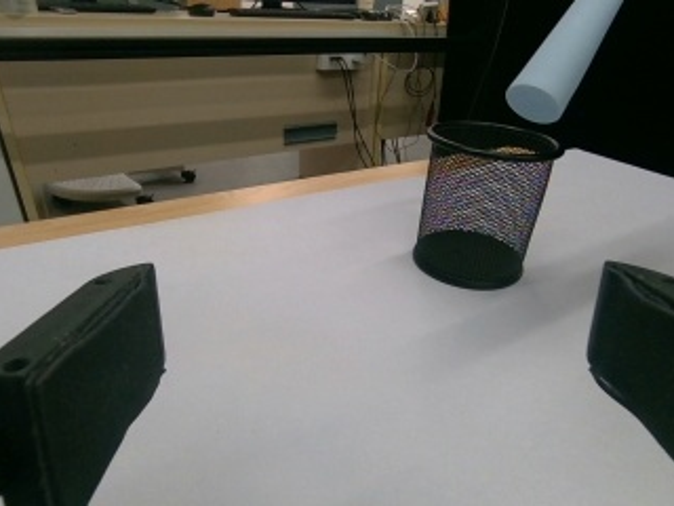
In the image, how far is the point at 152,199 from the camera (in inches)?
74.92

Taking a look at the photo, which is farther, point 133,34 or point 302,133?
point 302,133

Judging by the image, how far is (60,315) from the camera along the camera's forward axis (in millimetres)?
69

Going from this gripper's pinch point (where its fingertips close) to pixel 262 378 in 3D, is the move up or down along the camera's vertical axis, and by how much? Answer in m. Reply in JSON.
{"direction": "down", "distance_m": 0.058}

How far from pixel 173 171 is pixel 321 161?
70.5 centimetres

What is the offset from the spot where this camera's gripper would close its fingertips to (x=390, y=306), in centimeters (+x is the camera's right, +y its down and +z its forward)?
(2.8, 2.7, 18.6)

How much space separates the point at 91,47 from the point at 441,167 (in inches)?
34.78

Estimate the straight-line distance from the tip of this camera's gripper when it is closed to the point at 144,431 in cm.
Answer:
14.9

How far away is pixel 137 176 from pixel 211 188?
13.27 inches

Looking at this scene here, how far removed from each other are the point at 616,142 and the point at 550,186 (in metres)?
0.705

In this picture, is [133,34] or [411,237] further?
[133,34]

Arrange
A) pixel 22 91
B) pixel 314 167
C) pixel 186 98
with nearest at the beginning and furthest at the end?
pixel 22 91, pixel 186 98, pixel 314 167

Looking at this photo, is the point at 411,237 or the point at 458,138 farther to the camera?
the point at 411,237

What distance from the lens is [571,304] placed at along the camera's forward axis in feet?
1.024

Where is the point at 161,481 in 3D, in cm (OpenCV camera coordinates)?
(-7.1, 9.3, 18.3)

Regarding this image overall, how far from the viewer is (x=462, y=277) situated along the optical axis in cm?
32.3

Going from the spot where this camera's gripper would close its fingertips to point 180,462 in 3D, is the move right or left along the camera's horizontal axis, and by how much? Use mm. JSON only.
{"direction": "left", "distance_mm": 73}

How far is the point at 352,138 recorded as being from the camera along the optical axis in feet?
5.589

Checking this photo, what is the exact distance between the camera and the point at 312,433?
0.683 ft

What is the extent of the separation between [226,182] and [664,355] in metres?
2.219

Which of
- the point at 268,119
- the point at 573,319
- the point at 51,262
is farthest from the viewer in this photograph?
the point at 268,119

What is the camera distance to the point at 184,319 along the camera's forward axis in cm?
27.6

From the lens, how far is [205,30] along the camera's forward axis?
4.162ft

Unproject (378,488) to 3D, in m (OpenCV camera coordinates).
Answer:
(0.017, 0.096, 0.186)

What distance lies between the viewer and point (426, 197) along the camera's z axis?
1.087 feet

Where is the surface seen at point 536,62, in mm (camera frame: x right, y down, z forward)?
(103, -99, 239)

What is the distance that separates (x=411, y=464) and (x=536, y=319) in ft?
0.477
